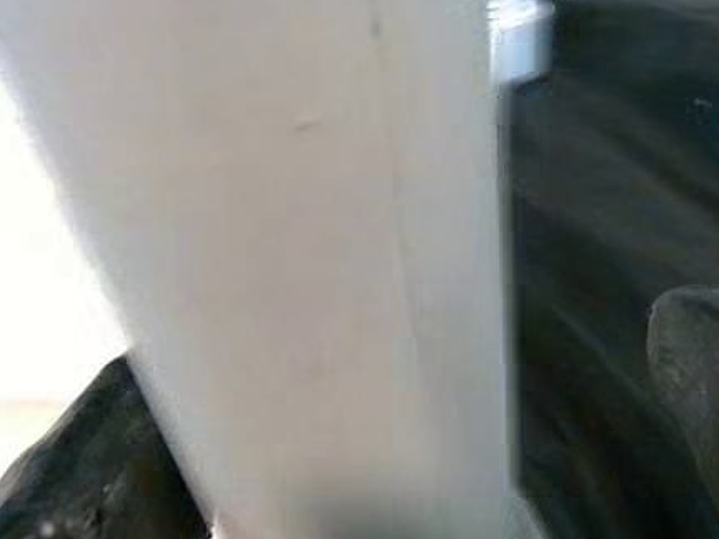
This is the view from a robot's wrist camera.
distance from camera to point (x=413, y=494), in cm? Point (x=413, y=494) sits about 7.0 cm away.
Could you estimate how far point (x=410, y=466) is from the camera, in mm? Somewhere near 69 mm.
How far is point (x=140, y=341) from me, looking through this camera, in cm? Somewhere near 7.2 cm.
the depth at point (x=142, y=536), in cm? Around 6.7 cm.
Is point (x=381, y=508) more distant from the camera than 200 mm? no
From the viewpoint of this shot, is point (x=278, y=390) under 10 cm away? yes
